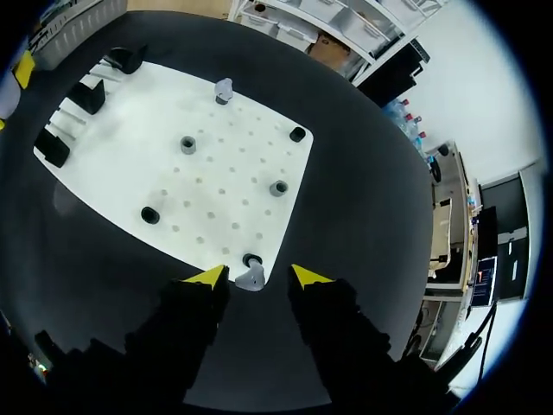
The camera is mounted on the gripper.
1. The point at (276, 76) is how far from the camera? Reply in plain English.
8 inches or so.
2. What is the depth value of the grey peg seen at (187, 145)? Reply in plain English.
Close to 5 inches.
3. Tell me if the black peg seen at (150, 215) is nearer to the camera than 8 inches.
yes
